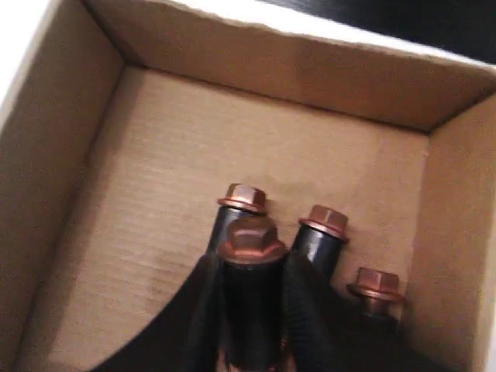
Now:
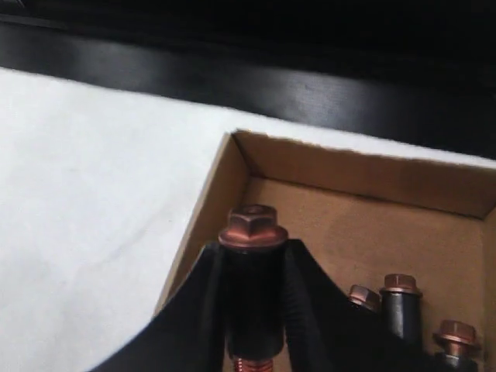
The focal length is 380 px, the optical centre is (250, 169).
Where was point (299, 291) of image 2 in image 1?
on the gripper
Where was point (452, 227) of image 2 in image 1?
[390, 144]
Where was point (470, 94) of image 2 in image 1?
out of view
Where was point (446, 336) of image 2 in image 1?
[365, 288]
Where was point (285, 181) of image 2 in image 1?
[176, 74]
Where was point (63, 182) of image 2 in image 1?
out of view
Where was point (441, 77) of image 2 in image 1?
out of view
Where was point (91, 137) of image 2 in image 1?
out of view
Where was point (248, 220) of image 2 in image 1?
moved
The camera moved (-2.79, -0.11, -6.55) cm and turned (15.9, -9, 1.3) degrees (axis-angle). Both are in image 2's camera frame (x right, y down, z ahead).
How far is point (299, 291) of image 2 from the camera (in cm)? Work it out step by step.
Match in image 1: it moves with the camera, so can't triangulate
Depth ≈ 8.9 cm
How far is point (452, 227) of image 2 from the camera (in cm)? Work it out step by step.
Match in image 1: (390, 144)
Lens distortion: small
With the camera's turn undone = (390, 144) rotated by (-15.9, 9, -1.3) degrees = (467, 249)
Shift in y = 249 − 227 = 22 px
Pixels from centre = 249 − 169 = 80 px
Depth = (focal length × move down − pixels from centre × move ahead) / shift = (380 × (-0.11) − 80 × (-6.55)) / 22 = (-41.8 − (-524)) / 22 = 482.2 / 22 = 21.9 cm
